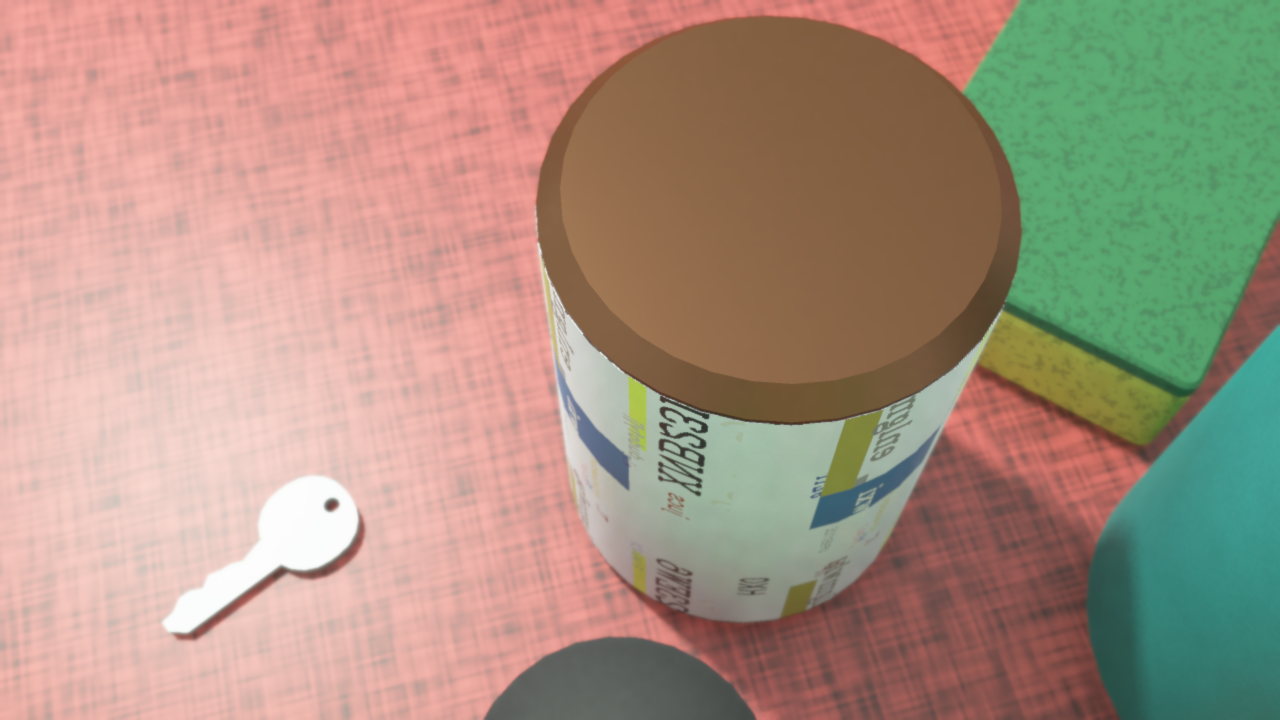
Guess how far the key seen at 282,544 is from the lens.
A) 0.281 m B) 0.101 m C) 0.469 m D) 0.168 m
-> A
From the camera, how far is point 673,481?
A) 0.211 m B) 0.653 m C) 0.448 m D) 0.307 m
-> A
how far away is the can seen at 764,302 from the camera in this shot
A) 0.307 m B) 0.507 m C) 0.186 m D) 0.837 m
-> C
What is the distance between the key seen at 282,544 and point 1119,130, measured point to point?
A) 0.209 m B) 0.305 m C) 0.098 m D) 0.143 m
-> A
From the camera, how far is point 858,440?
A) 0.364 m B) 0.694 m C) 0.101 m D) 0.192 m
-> D
